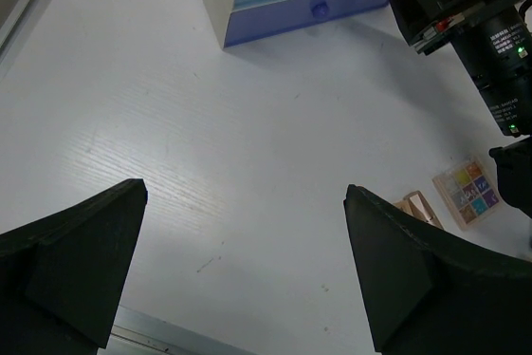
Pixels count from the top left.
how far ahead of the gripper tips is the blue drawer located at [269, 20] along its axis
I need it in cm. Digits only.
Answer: 27.1
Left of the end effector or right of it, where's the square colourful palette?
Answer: right
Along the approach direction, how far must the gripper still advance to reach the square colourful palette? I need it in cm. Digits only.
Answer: 16.1
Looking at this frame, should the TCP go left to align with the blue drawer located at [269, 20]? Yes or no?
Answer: No
